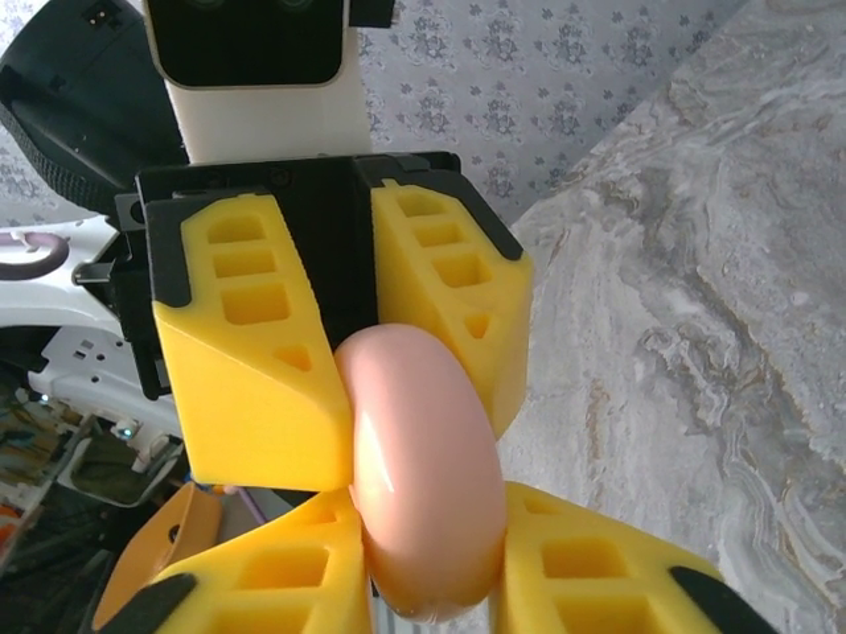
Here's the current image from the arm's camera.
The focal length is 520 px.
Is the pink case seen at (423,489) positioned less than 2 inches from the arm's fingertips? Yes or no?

yes

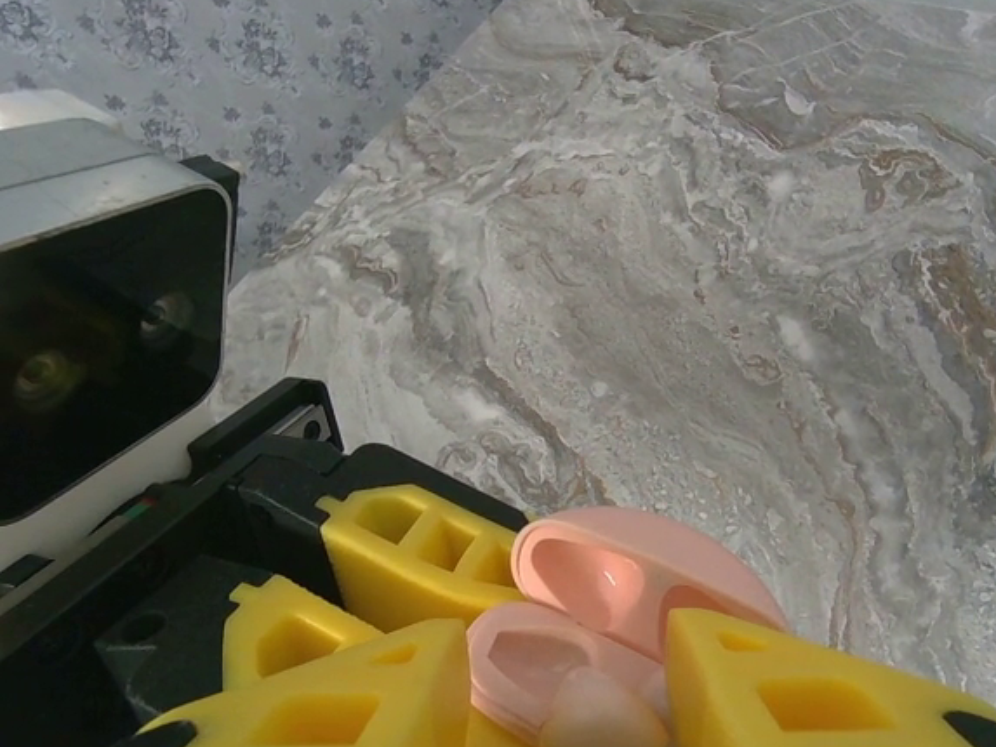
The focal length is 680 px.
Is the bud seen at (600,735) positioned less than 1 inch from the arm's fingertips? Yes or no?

yes

